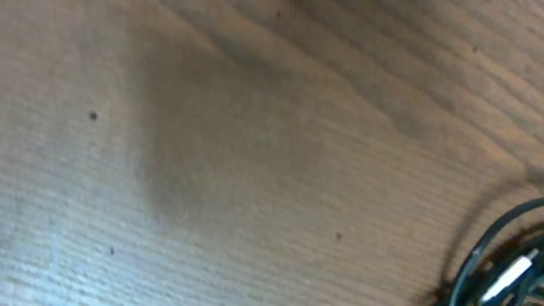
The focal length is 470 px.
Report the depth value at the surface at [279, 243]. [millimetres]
216 mm.

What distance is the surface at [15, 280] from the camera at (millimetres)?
194 mm from the camera.

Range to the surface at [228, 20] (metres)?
The surface at [228, 20] sits about 0.21 m away.

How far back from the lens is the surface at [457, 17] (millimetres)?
That's 233 mm.

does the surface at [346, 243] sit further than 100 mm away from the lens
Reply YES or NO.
YES

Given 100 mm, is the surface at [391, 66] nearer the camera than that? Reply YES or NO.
NO

